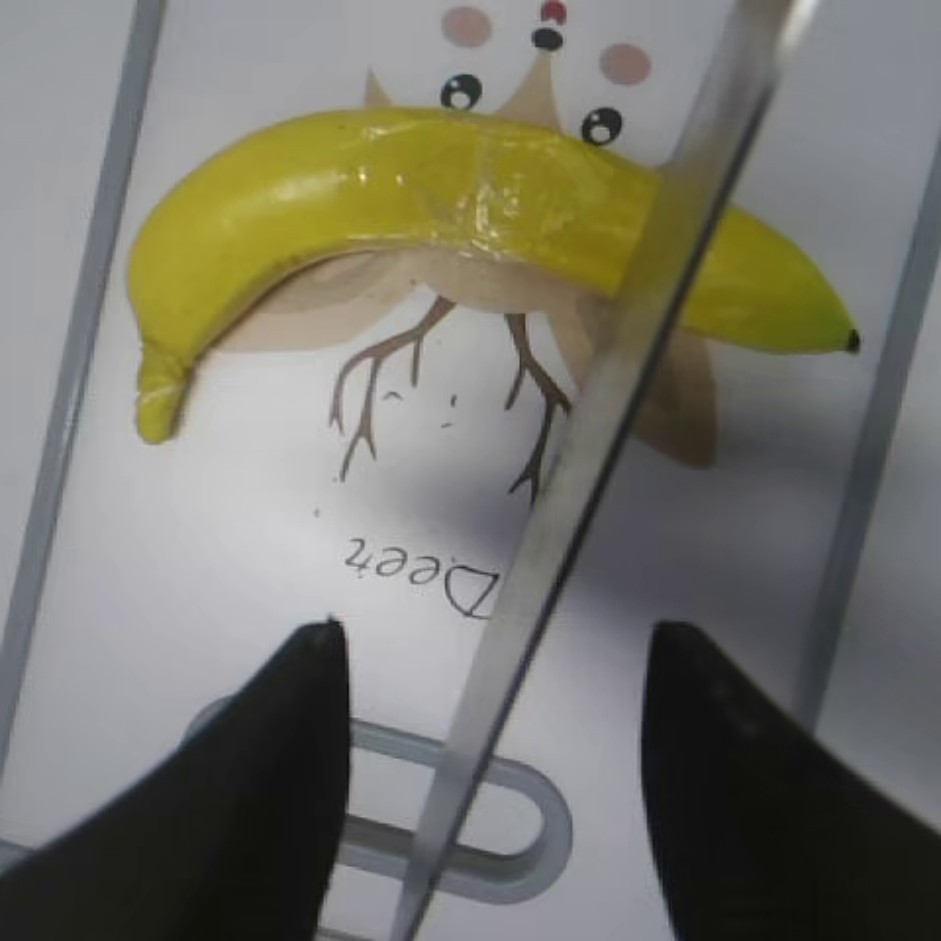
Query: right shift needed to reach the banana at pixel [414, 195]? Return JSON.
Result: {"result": false}
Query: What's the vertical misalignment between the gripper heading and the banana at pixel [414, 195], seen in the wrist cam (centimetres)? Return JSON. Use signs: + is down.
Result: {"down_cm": -4.8}
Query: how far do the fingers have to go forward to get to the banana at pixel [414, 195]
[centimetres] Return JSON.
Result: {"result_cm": 12.5}
